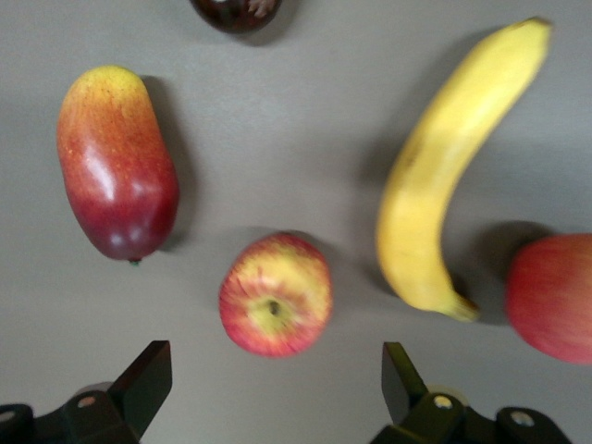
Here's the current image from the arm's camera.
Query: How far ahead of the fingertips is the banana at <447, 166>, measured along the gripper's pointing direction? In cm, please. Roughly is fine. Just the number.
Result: 5
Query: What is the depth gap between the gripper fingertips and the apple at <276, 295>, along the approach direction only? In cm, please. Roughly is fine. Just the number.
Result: 4
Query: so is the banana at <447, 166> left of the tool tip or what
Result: no
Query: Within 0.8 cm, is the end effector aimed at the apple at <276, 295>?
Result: no
